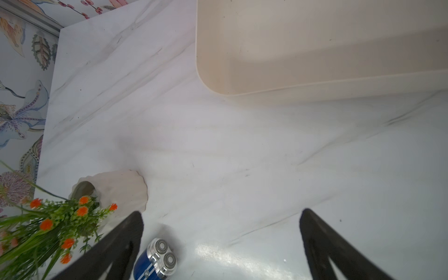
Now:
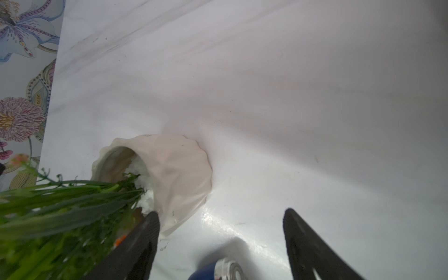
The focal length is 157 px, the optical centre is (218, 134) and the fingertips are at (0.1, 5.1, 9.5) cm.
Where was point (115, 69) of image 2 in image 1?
[85, 136]
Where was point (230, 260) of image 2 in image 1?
[157, 238]
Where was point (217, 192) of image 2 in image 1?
[150, 199]
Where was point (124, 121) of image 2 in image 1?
[92, 168]
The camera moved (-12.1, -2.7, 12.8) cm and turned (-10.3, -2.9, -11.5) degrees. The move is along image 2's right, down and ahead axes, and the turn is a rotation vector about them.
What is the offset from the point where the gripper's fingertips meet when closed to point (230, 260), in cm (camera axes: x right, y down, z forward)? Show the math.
Same point in image 1: (157, 238)
Lens distortion: small
With the camera's turn undone = (157, 238) rotated by (10.3, 2.9, 11.5) degrees = (156, 188)
Disparity in x = 156 − 230 = -74 px
Pixels from centre = 156 − 218 = -62 px
Depth = (focal length × move right − pixels from centre × move ahead) / disparity = (157 × (-12.1) − (-62) × 12.8) / (-74) = (-1899.7 − (-793.6)) / (-74) = -1106.1 / (-74) = 14.9 cm
Right of the camera ≈ 1.1 cm
Down from the camera ≈ 11.2 cm
Offset = (right, down, depth) − fingertips = (1.1, 11.2, 14.9) − (0.1, 5.1, 9.5) = (1.0, 6.1, 5.4) cm
Would closing now pinch that exact spot? no
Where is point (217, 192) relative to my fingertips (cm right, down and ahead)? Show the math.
Same point in image 1: (150, 199)
Lens distortion: small
With the camera's turn undone = (150, 199) rotated by (10.3, 2.9, 11.5) degrees = (154, 154)
Disparity in x = 154 − 217 = -63 px
Pixels from centre = 154 − 218 = -64 px
Depth = (focal length × move right − pixels from centre × move ahead) / disparity = (157 × (-12.1) − (-64) × 12.8) / (-63) = (-1899.7 − (-819.2)) / (-63) = -1080.5 / (-63) = 17.2 cm
Right of the camera ≈ -0.2 cm
Down from the camera ≈ 6.0 cm
Offset = (right, down, depth) − fingertips = (-0.2, 6.0, 17.2) − (0.1, 5.1, 9.5) = (-0.3, 0.9, 7.7) cm
Would closing now pinch that exact spot? no
